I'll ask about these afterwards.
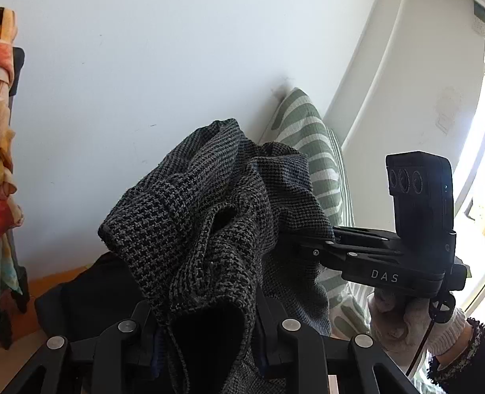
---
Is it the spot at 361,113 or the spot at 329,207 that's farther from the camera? the spot at 361,113
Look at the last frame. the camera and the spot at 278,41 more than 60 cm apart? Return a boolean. false
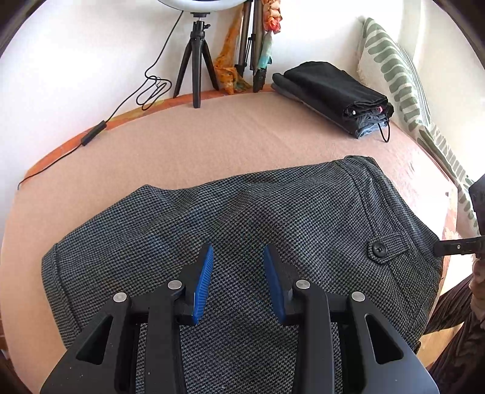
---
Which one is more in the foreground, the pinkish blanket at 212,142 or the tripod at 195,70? the pinkish blanket
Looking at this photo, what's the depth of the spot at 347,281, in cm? about 12.5 cm
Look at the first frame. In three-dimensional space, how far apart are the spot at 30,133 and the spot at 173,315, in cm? about 24.8 cm
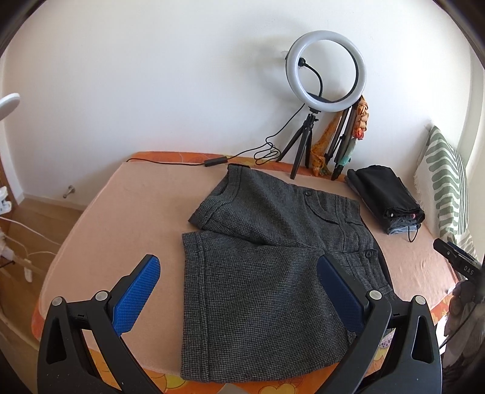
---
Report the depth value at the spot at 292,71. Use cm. about 36.7 cm
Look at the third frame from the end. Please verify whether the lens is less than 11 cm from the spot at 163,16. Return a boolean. false
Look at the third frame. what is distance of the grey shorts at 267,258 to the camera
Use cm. about 27.2 cm
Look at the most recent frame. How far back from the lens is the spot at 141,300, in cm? about 7.7 cm
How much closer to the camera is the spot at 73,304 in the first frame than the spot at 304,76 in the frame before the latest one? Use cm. 15.3 cm
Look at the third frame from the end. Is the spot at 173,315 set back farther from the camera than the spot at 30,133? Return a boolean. false
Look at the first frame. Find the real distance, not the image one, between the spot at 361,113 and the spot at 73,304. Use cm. about 110.1 cm
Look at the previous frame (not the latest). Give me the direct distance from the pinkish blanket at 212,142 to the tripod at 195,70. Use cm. about 19.1 cm
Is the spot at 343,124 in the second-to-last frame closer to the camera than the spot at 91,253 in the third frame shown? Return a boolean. false
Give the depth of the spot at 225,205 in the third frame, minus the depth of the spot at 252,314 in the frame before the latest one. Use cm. 21.1 cm
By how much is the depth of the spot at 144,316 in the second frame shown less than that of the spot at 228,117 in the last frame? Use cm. 45.6 cm
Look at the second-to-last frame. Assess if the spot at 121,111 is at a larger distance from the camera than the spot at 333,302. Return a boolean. true
